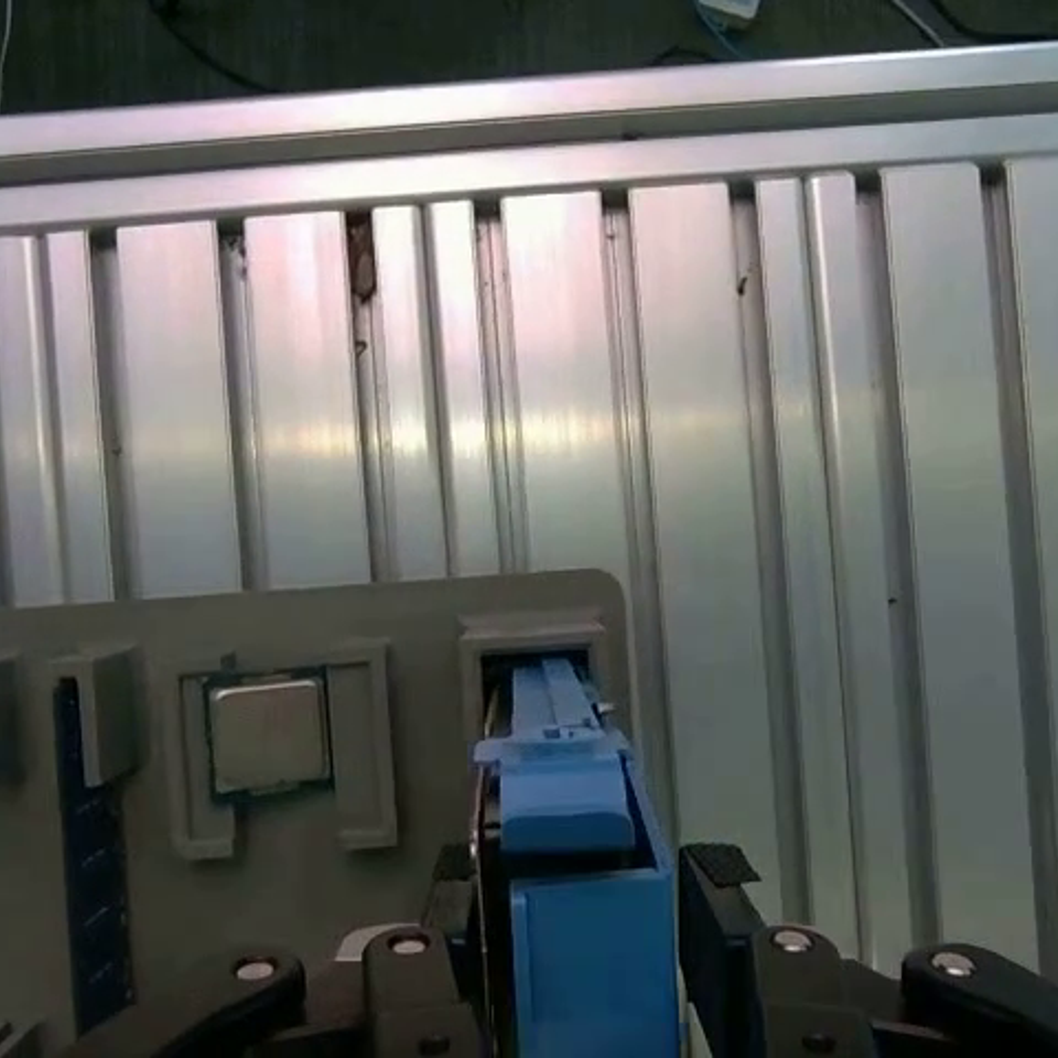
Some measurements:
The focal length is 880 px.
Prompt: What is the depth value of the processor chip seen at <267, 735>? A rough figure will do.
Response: 10 in

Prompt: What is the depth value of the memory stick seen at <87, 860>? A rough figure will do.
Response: 9 in

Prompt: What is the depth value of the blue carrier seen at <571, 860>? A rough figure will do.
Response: 5 in

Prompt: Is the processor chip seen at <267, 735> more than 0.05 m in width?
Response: no

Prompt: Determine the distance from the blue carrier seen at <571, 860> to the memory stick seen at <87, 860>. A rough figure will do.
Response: 7 in

